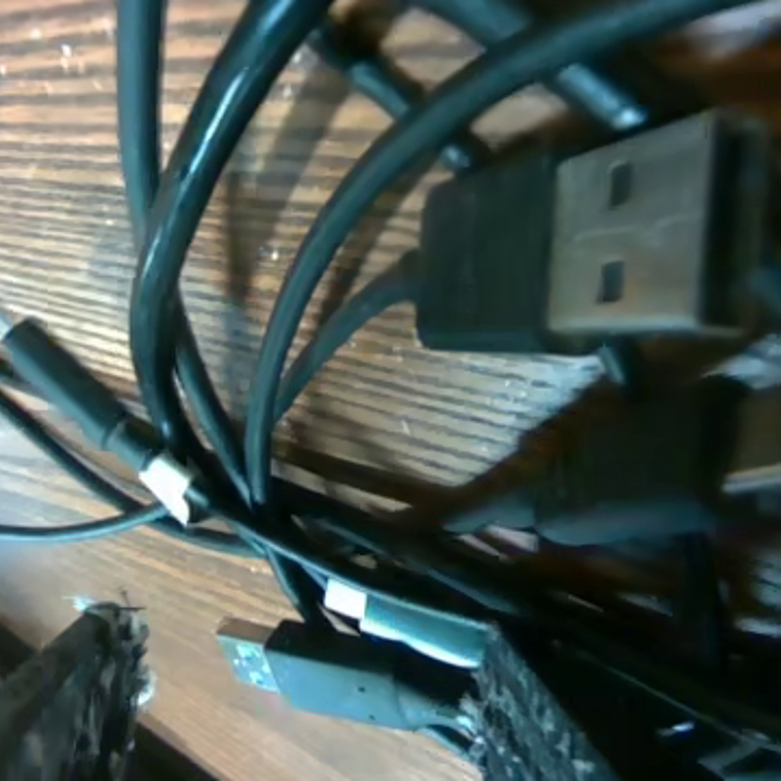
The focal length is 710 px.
Quick one: in the image, is the small silver-tipped plug @ x=330, y=673 right of the larger USB plug @ x=610, y=213 or left of it?
Left.
Should the gripper move down or up in the image if it needs to back off from the small silver-tipped plug @ x=330, y=673?
Up.
Along the gripper's pointing axis, does a displacement of 0.95 cm leave the fingertips short of the plane level with the small silver-tipped plug @ x=330, y=673? Write 1 for yes and 0 for no.
1
